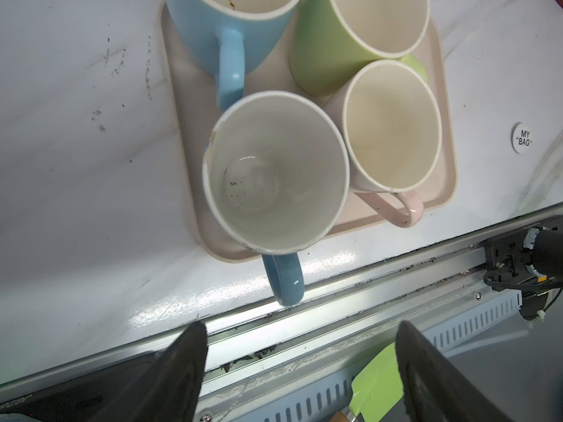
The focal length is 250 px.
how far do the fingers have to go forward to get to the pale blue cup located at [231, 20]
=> Roughly 3 inches.
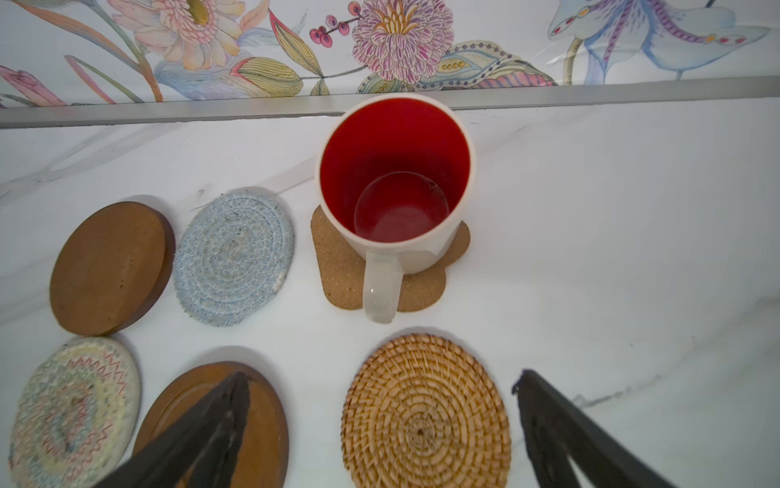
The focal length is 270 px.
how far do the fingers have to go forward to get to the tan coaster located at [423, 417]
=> Roughly 2 inches.
